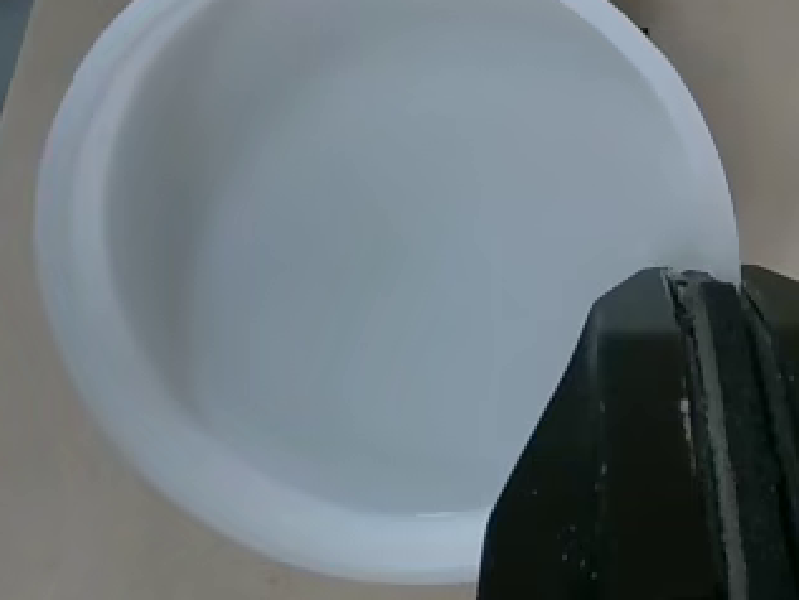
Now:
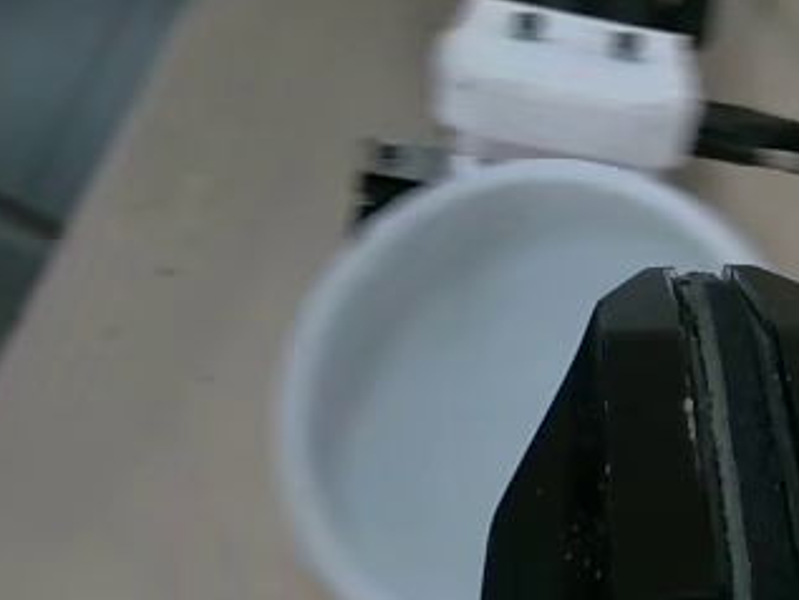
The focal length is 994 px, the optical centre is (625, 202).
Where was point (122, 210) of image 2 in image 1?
[42, 139]
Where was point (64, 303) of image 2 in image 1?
[5, 244]
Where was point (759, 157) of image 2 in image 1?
out of view
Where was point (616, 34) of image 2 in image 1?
out of view
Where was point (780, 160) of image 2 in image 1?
out of view
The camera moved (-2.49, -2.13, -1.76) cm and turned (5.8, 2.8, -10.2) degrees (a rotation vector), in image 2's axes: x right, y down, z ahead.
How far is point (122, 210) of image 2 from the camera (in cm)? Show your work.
Same point in image 1: (42, 139)
Lens distortion: small
Corrected for the turn = (42, 139) rotated by (-5.8, -2.8, 10.2) degrees = (-9, 130)
Shift in x = -9 - 122 = -131 px
Pixels from centre = -9 - 625 = -634 px
Depth = (focal length * move right - pixels from centre * move ahead) / shift = (994 * (-2.49) - (-634) * (-1.76)) / (-131) = (-2475.06 - 1115.84) / (-131) = -3590.9 / (-131) = 27.4 cm
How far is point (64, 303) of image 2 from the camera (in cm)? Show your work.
Same point in image 1: (5, 244)
Lens distortion: too large to triangulate
Depth ~ 26.5 cm
